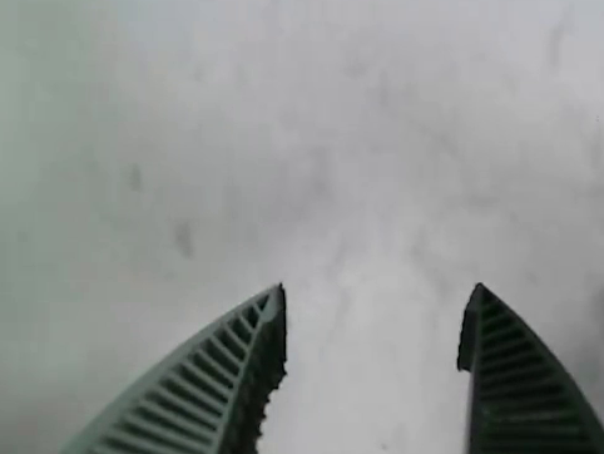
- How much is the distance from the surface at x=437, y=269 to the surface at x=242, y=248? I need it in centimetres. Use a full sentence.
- The direct distance between the surface at x=437, y=269 and the surface at x=242, y=248 works out to 5.7 centimetres.
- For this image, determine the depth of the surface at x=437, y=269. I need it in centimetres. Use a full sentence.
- The depth of the surface at x=437, y=269 is 16.5 centimetres.
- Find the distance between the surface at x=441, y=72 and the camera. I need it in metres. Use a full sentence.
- From the viewpoint of this photo, the surface at x=441, y=72 is 0.167 metres away.
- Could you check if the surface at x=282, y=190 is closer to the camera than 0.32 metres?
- yes
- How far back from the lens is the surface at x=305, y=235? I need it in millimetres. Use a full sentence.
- The range from the camera to the surface at x=305, y=235 is 169 millimetres.
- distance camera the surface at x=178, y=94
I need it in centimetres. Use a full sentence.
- The distance between the lens and the surface at x=178, y=94 is 17.3 centimetres.
